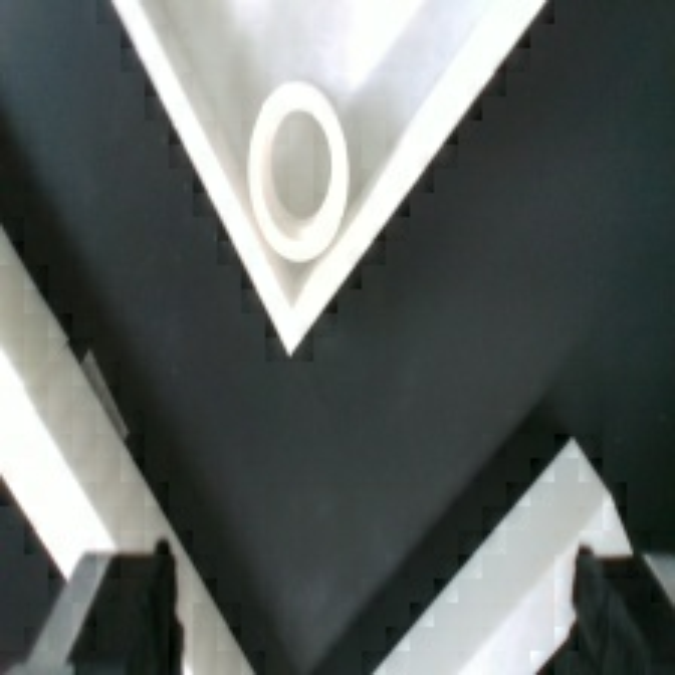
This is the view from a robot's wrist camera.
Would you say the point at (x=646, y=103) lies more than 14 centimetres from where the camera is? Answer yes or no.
Yes
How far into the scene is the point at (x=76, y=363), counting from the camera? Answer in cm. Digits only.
18.7
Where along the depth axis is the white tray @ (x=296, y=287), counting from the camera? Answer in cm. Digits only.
16.9
